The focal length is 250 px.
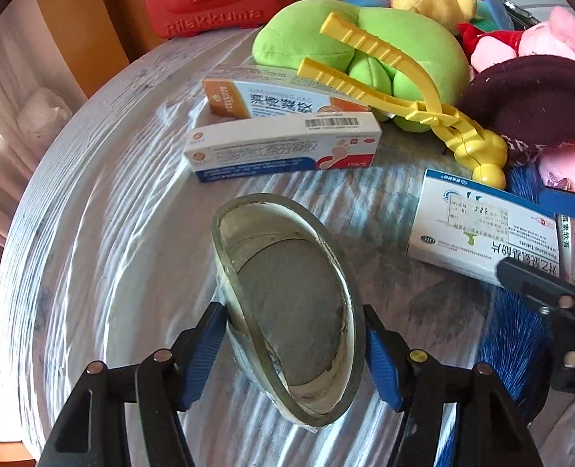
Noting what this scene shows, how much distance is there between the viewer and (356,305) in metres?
0.103

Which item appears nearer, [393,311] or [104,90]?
[393,311]

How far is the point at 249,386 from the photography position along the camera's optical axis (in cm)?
12.0

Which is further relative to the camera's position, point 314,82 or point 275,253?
point 314,82

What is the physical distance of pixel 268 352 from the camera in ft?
0.301

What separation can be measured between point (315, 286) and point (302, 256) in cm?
1.7

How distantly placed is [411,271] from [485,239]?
54 mm

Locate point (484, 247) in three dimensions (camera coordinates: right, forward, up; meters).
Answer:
(0.117, 0.112, -0.007)

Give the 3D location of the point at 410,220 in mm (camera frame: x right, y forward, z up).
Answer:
(88, 160, 10)

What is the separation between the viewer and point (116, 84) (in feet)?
0.994

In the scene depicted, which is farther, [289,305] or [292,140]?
[292,140]

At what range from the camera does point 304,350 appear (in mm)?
112

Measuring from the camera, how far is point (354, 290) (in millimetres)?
107

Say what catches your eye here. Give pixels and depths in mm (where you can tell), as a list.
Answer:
- blue-striped carton [281,147]: 154 mm
- red Rilakkuma case [213,2]
- yellow plastic clamp [401,101]: 145 mm
- cloth-covered counter [101,229]: 169 mm
- orange-ended carton [277,97]: 175 mm
- green plush toy [404,41]

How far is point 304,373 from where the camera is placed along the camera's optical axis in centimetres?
10.7

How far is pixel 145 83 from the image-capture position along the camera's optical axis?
0.278 meters

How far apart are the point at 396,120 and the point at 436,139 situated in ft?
0.161

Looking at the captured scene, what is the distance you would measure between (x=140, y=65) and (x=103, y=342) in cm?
47.3
